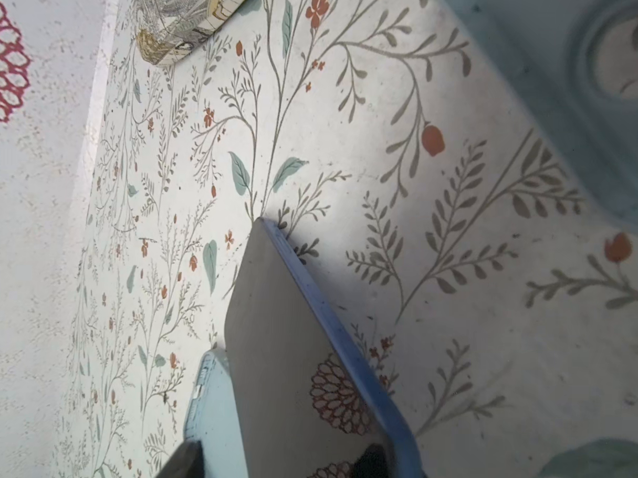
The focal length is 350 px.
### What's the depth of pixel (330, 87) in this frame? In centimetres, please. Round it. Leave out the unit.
16

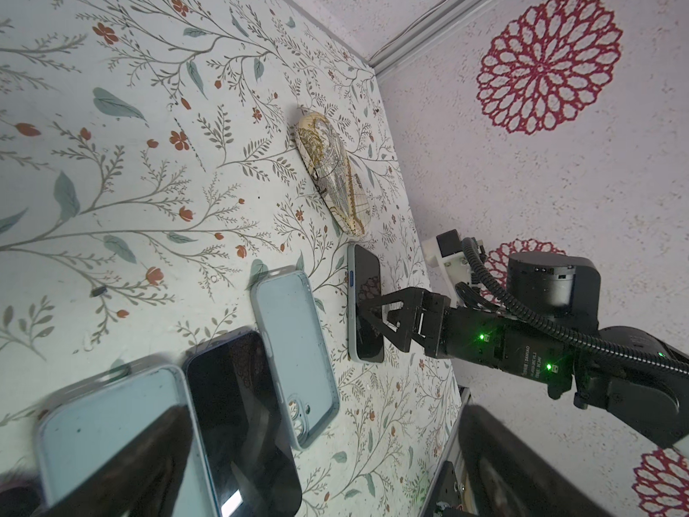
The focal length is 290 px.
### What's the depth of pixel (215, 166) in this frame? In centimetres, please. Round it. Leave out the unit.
25

